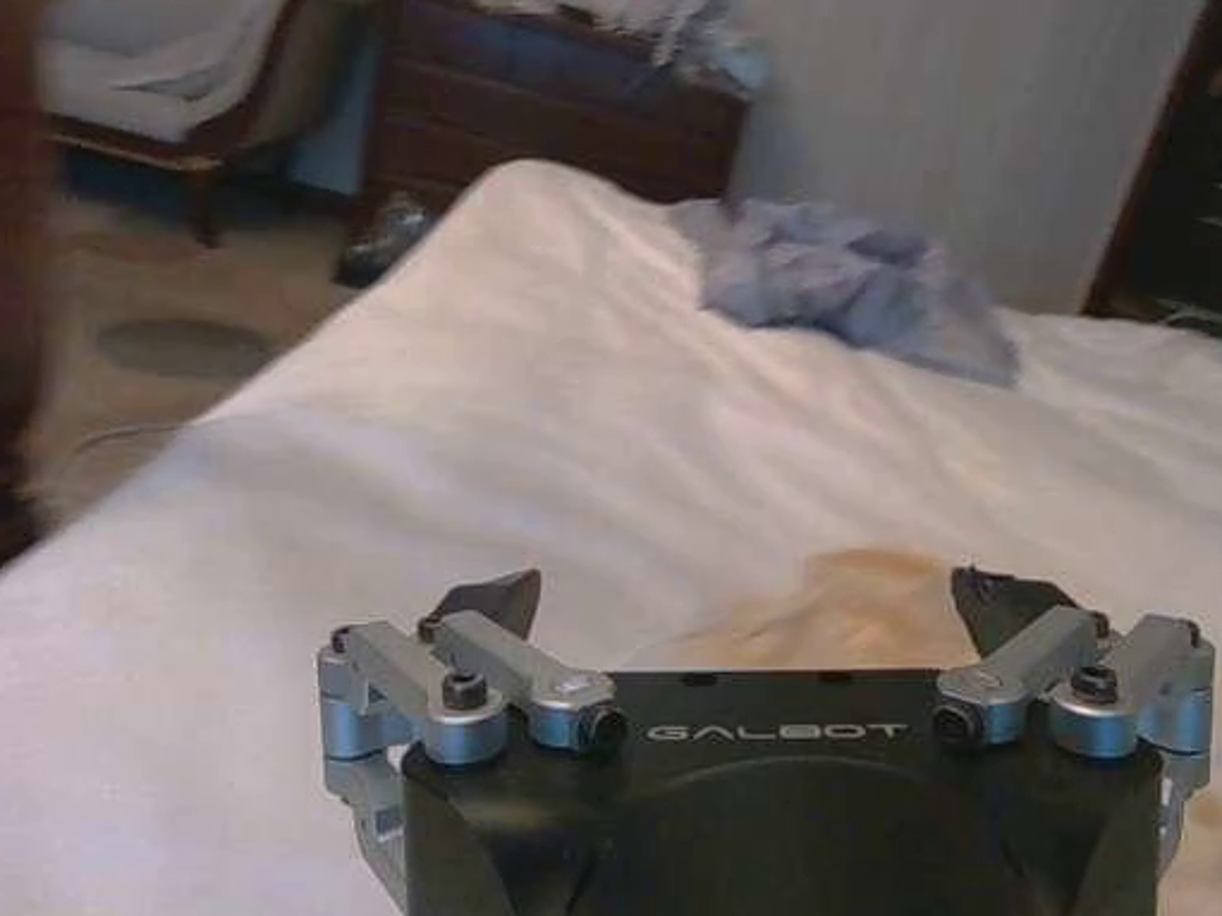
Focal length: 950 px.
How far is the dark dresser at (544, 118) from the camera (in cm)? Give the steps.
Real size ≈ 113.6 cm
Edges: (375, 98), (738, 143)
Size in pixels = √((738 − 375)² + (143 − 98)²) = 366 px
Depth = focal length × real size / size in pixels = 950 × 113.6 / 366 = 294.9 cm
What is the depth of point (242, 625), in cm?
36.2
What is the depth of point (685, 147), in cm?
301.1
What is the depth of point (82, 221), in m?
2.685
